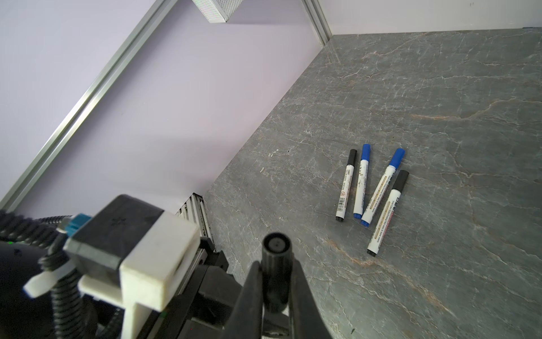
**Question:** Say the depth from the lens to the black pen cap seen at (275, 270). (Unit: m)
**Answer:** 0.079 meters

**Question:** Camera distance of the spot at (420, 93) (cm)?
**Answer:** 36.4 centimeters

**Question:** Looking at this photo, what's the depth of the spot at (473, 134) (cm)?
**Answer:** 28.3 centimeters

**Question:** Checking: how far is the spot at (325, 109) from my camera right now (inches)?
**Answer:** 19.8 inches

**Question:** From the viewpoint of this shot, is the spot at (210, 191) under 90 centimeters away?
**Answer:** Yes

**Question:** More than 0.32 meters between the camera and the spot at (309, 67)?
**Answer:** Yes

